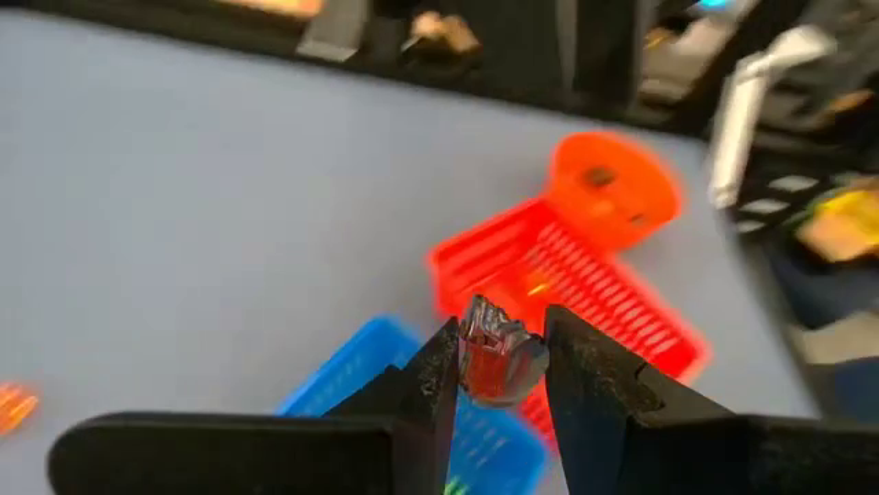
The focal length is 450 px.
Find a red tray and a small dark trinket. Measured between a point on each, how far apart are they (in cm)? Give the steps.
Red tray: pixel (556, 282), depth ≈ 34.0 cm
Small dark trinket: pixel (491, 338), depth ≈ 9.6 cm
Gap across the image ≈ 7.7 cm
Depth gap = 34.0 - 9.6 = 24.4 cm
Distance = √(gap across the image² + depth gap²) = √(7.7² + 24.4²) = 25.6 cm
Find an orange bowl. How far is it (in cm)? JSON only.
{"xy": [613, 183], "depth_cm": 43.9}
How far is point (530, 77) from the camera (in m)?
0.505
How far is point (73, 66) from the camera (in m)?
0.382
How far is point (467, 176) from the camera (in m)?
0.409
